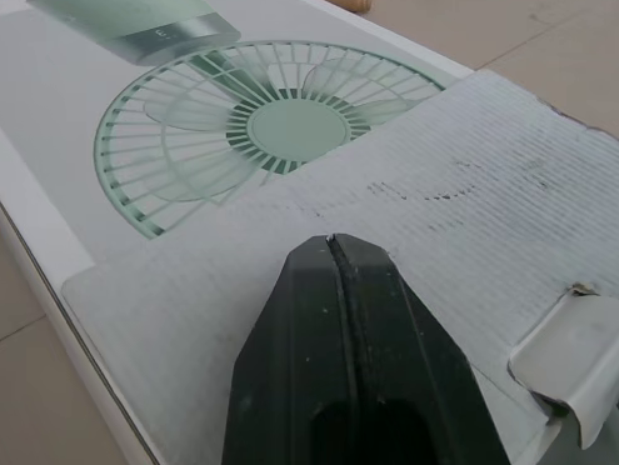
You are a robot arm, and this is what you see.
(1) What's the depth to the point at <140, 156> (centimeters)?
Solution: 12.8 cm
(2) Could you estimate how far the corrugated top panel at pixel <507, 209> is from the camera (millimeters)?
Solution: 123 mm
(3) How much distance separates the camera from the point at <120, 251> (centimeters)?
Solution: 10.7 cm
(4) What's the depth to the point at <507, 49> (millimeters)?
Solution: 378 mm
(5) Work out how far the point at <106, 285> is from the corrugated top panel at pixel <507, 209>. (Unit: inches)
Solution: 3.7 in
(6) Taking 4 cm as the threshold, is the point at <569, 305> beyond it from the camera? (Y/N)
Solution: Y
